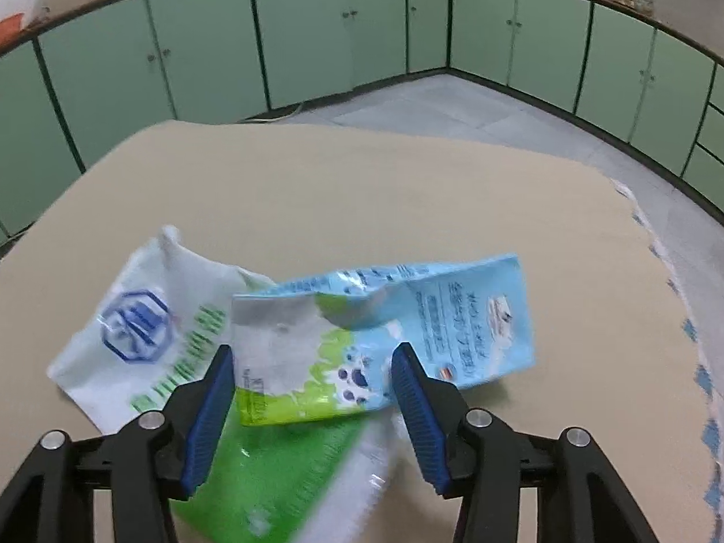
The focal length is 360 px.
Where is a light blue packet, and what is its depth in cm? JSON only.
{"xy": [312, 344], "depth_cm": 12.6}
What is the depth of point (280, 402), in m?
0.12
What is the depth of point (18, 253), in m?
0.25
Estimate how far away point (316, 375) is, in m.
0.12
